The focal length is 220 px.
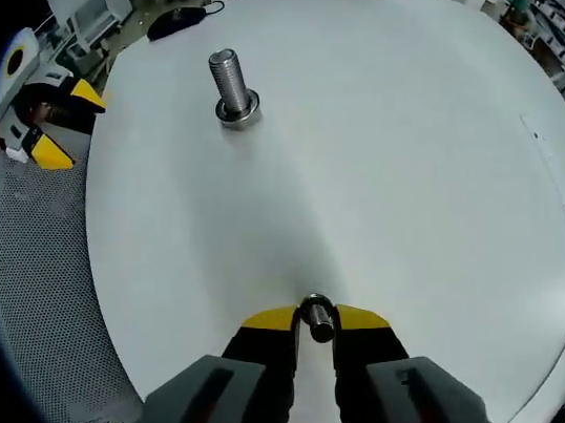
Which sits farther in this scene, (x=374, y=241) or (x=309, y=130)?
(x=309, y=130)

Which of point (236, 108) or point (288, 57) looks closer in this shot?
point (236, 108)

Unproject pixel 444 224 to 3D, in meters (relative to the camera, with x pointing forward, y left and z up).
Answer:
(0.142, -0.128, -0.010)

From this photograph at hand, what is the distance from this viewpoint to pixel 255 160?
168 mm

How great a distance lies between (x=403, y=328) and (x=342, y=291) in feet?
0.184

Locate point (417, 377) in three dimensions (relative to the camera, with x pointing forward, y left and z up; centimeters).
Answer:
(4.1, -3.7, -4.8)

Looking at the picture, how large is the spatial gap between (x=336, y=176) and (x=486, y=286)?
169mm

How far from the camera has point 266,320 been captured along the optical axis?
0.089 m

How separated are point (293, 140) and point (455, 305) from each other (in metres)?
0.189

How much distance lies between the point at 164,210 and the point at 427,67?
332 millimetres

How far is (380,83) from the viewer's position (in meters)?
0.183

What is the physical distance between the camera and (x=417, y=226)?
0.474 ft

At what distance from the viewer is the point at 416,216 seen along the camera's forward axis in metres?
0.146

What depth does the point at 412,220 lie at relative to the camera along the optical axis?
14.6cm

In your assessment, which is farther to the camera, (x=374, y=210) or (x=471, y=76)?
(x=471, y=76)

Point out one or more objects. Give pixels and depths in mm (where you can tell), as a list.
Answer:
- grey mesh chair [45, 305]
- metal bolt [317, 316]
- white table [407, 138]: 164 mm
- threaded stud [231, 88]: 139 mm

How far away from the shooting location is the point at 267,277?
0.145 metres

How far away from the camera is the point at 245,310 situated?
14.0 centimetres
